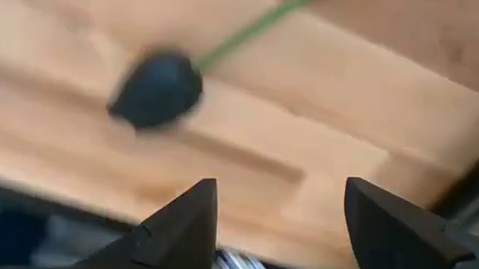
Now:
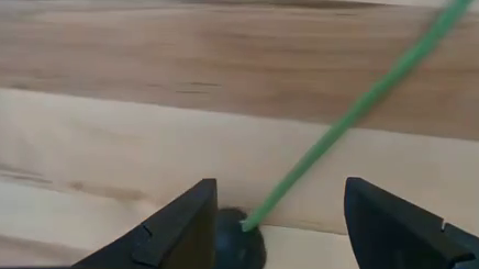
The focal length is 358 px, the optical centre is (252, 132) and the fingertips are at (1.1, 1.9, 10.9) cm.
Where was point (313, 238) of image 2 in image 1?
[243, 98]
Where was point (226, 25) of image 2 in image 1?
out of view
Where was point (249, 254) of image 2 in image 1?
[193, 90]
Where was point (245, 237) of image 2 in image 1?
[191, 76]
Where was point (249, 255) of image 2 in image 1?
[193, 91]
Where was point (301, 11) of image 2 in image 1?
out of view
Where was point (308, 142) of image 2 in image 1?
[259, 8]
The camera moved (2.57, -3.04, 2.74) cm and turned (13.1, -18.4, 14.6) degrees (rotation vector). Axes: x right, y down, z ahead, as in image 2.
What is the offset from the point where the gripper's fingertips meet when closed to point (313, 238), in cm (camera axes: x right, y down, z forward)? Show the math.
Same point in image 1: (243, 98)
Lens distortion: small
With the camera's turn undone = (243, 98) rotated by (-13.1, 18.4, -14.6) degrees = (363, 169)
Parallax in y = 169 - 238 = -69 px
Pixels from centre = 169 - 132 = 37 px
Depth = (focal length * move down - pixels from centre * move ahead) / parallax = (358 * (-3.04) - 37 * 2.74) / (-69) = (-1088.32 - 101.38) / (-69) = -1189.7 / (-69) = 17.2 cm
Right of the camera = (x - centre x) * depth / focal length = (313 - 252) * 17.2 / 358 = 2.9 cm
Down from the camera = (y - centre y) * depth / focal length = (238 - 132) * 17.2 / 358 = 5.1 cm
Offset = (right, down, depth) - fingertips = (2.9, 5.1, 17.2) - (1.1, 1.9, 10.9) = (1.8, 3.2, 6.3) cm
Is that point where the fingertips would close? no
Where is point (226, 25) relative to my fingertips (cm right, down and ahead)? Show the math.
Same point in image 1: out of view, so can't triangulate
Estimated depth: about 13.1 cm
Right of the camera = (x - centre x) * depth / focal length = (226 - 252) * 13.1 / 358 = -1.0 cm
Down from the camera = (y - centre y) * depth / focal length = (25 - 132) * 13.1 / 358 = -3.9 cm
Offset = (right, down, depth) - fingertips = (-1.0, -3.9, 13.1) - (1.1, 1.9, 10.9) = (-2.1, -5.8, 2.2) cm
Is that point where the fingertips would close? no
